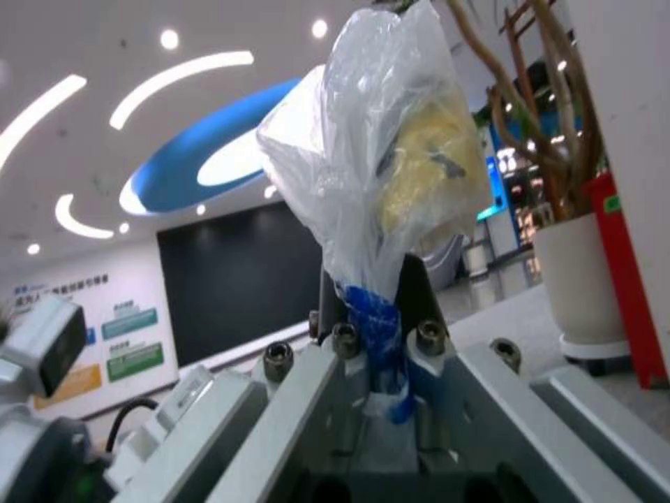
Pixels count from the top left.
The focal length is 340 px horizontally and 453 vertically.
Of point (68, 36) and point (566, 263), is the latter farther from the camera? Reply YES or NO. NO
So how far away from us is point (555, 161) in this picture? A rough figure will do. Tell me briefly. The distance from the camera to point (555, 161) is 1.4 metres.
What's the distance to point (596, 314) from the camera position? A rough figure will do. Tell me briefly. The z-distance from the camera to point (596, 314) is 1.2 metres.
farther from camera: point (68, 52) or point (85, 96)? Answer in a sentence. Comparing point (85, 96) and point (68, 52), the more distant object is point (85, 96).
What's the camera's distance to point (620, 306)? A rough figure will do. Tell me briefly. Point (620, 306) has a depth from the camera of 1.1 metres.
